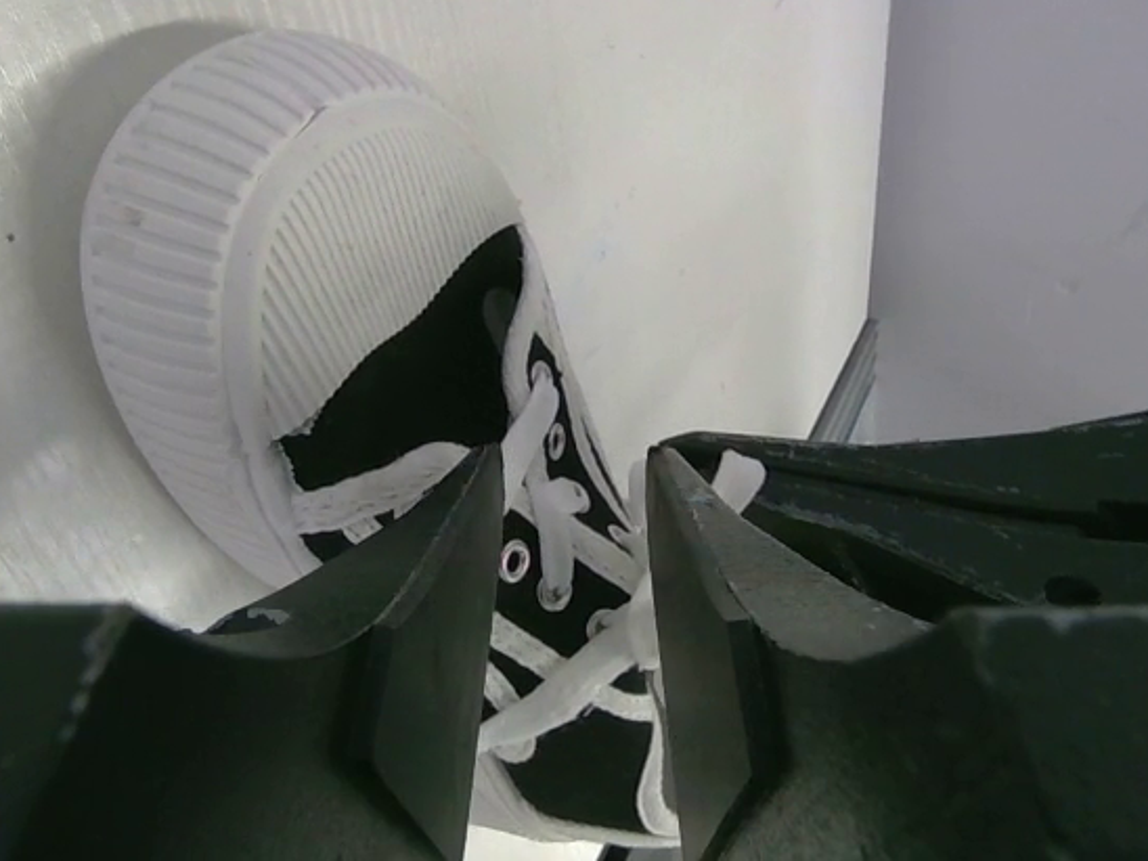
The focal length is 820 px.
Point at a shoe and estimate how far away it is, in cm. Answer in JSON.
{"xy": [321, 321], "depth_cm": 13.0}
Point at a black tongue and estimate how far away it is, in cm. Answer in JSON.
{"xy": [430, 388], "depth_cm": 15.5}
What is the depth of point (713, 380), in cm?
42.8
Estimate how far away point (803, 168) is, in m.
0.509
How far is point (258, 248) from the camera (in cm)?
12.0
